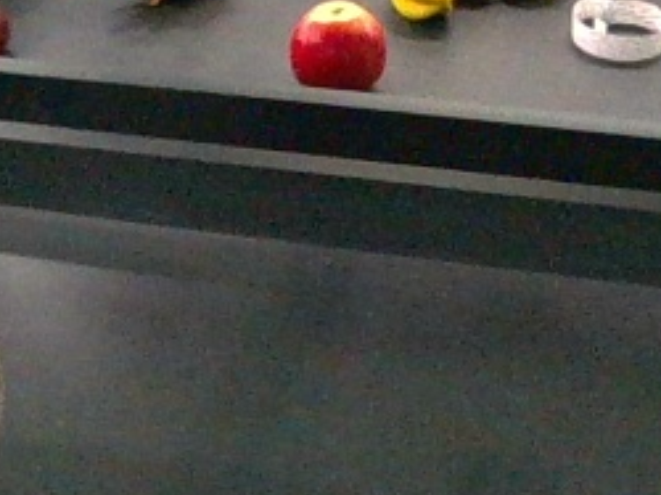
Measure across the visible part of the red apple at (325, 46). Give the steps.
Real size ~ 9.5 cm
Edge pixels: (289, 46), (387, 46)
Size in the image = 387 - 289 = 98 px
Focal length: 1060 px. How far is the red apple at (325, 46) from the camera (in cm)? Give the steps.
Depth = focal length * real size / size in the image = 1060 * 9.5 / 98 = 102.8 cm
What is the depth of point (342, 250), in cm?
80.0
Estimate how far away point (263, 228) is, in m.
0.81
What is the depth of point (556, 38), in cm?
111.7
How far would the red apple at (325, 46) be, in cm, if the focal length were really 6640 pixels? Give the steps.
Depth = focal length * real size / size in the image = 6640 * 9.5 / 98 = 643.7 cm
